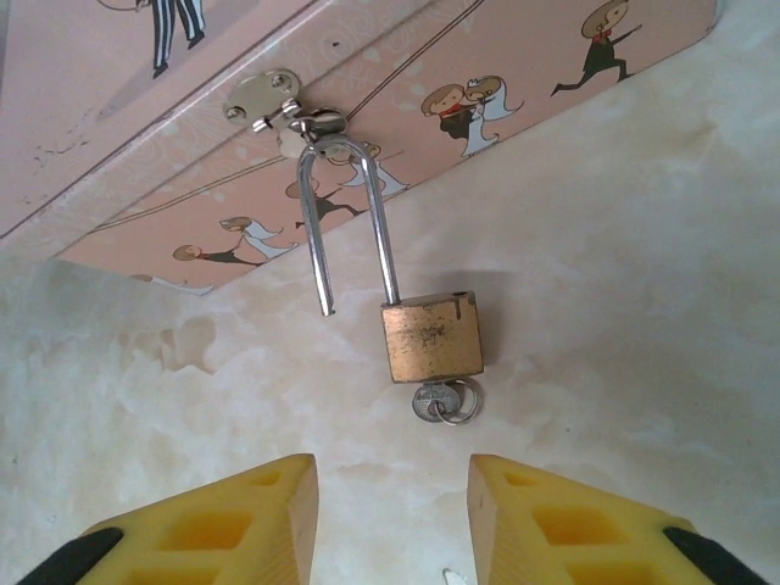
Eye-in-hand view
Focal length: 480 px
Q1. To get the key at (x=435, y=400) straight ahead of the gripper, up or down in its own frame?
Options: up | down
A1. down

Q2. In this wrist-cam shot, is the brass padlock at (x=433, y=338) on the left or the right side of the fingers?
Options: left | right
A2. right

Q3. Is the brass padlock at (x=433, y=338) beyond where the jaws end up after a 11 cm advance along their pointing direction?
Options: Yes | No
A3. No

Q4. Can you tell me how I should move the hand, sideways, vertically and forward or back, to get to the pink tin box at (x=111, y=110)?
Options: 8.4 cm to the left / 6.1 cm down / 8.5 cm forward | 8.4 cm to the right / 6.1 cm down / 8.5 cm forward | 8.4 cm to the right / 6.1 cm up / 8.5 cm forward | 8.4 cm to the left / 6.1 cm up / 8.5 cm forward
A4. 8.4 cm to the left / 6.1 cm up / 8.5 cm forward

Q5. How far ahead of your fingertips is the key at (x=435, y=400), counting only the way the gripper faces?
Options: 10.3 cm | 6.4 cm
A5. 6.4 cm

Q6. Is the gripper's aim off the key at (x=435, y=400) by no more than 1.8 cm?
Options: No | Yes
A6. No

